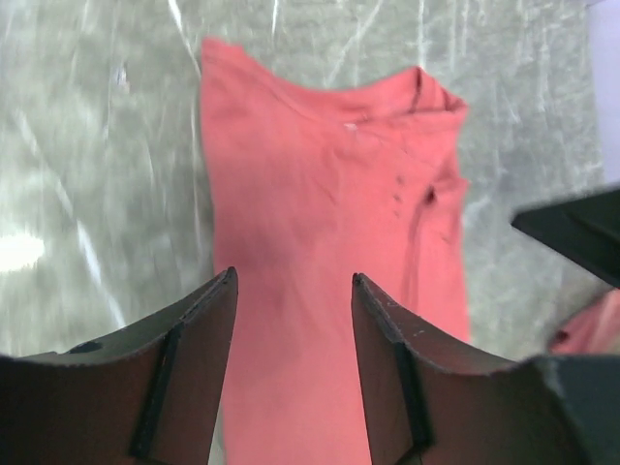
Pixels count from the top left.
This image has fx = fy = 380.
* **nearer the camera, the point at x=68, y=296 or the point at x=532, y=159:** The point at x=68, y=296.
* **measured distance the point at x=69, y=150 to the point at x=296, y=197:** 14.0 centimetres.
* **range to the point at x=69, y=150:** 20.0 centimetres.
